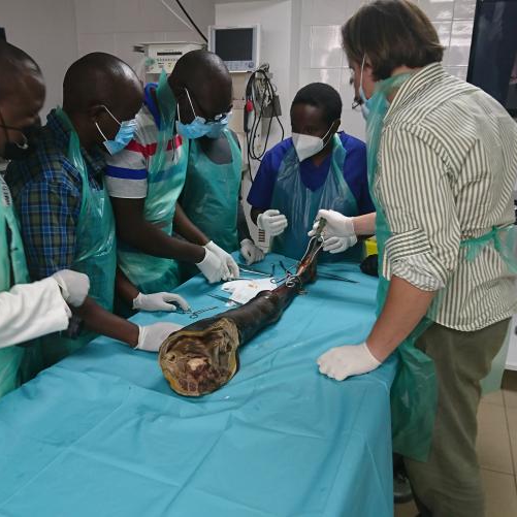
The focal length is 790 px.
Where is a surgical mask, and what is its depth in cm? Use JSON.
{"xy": [363, 94], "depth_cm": 184.1}
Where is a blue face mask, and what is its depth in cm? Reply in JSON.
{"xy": [193, 125], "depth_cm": 230.7}
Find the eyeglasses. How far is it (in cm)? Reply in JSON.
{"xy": [207, 118], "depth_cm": 232.2}
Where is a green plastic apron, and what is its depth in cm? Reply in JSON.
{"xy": [413, 361], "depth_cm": 187.8}
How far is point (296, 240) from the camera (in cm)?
265.4
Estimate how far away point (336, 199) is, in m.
2.543
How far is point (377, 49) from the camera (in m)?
1.743
